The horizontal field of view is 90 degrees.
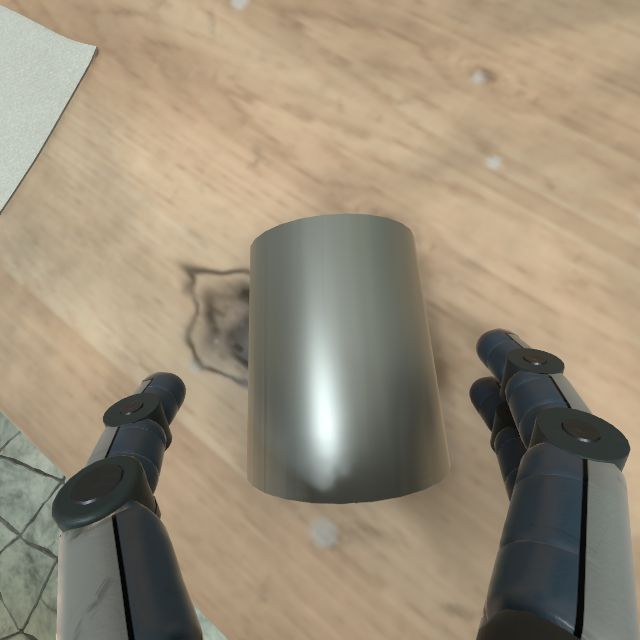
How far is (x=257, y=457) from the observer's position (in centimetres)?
10.9

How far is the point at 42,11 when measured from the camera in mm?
233

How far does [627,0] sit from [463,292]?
174mm

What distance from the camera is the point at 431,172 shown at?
0.575 ft

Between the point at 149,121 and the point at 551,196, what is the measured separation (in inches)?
9.62

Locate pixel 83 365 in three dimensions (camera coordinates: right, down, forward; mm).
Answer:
(-149, 29, 201)

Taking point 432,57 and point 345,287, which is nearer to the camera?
point 345,287

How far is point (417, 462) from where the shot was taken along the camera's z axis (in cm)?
9.8

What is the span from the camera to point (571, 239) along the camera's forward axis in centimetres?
16.1

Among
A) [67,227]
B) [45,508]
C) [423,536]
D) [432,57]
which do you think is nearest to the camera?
[423,536]

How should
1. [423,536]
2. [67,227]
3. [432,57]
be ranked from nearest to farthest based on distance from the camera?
[423,536], [432,57], [67,227]

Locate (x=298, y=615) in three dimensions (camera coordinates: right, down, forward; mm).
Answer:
(-11, 155, 167)

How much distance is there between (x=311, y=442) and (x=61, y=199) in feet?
0.789

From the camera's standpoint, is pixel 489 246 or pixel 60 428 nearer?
pixel 489 246

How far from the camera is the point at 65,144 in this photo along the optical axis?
0.718 ft

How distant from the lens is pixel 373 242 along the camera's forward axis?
10.9cm

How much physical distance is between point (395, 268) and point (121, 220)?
0.187 meters

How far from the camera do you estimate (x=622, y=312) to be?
0.154 meters

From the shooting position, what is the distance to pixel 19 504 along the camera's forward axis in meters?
1.208

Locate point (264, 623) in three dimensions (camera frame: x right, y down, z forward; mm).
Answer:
(-29, 161, 169)

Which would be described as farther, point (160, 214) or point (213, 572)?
point (160, 214)

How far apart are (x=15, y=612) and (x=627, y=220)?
1.973 meters

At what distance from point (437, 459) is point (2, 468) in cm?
177.8
